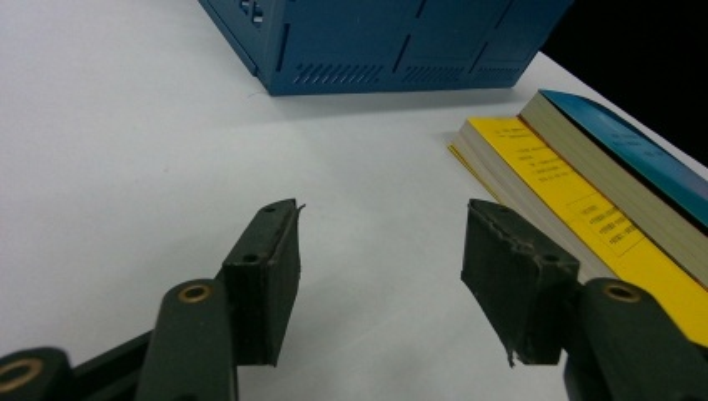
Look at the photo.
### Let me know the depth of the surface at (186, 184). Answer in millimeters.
about 142 millimeters

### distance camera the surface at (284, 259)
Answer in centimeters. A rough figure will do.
about 8 centimeters

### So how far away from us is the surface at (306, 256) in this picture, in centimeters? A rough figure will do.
about 14 centimeters

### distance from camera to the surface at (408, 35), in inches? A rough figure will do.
about 9 inches

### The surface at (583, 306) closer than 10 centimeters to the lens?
yes

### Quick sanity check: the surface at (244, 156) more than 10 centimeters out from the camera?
yes

